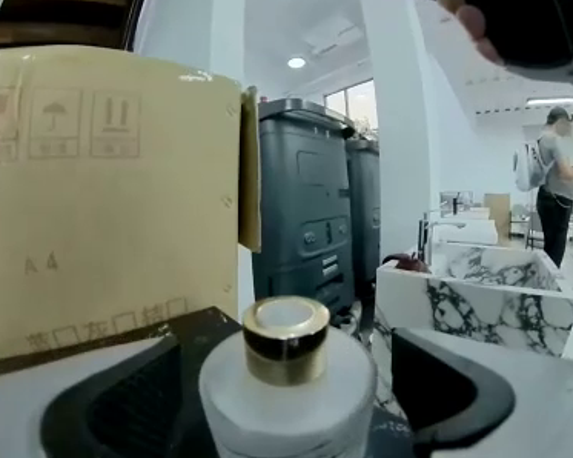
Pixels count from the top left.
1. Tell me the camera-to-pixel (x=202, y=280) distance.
306 millimeters
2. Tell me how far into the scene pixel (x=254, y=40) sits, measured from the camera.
4514 millimeters
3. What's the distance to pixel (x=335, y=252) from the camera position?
962 millimeters
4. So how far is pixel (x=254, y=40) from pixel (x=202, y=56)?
5680 millimeters
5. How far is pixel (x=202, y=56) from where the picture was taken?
491 millimeters
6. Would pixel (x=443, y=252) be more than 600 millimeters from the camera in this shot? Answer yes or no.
Yes
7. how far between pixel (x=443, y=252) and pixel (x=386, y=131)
611 millimeters
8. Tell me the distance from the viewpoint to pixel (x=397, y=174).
1012 millimeters
